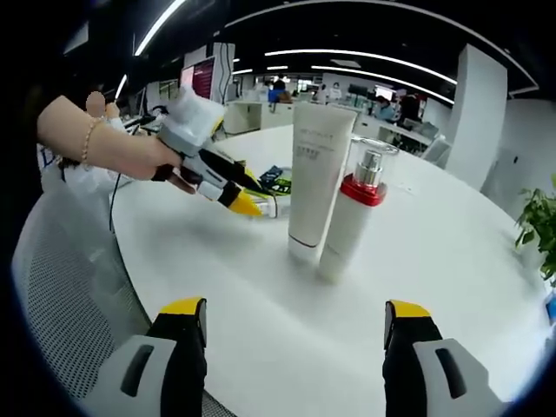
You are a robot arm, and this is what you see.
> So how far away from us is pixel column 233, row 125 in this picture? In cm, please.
approx. 341.7 centimeters
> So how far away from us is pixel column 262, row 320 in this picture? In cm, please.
approx. 17.3 centimeters
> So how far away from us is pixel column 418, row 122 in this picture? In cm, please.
approx. 258.7 centimeters
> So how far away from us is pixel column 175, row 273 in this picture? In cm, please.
approx. 20.5 centimeters
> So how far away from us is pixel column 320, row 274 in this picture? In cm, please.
approx. 22.6 centimeters
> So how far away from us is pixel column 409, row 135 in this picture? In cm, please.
approx. 182.9 centimeters
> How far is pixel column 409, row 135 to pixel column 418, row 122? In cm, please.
approx. 147.2 centimeters
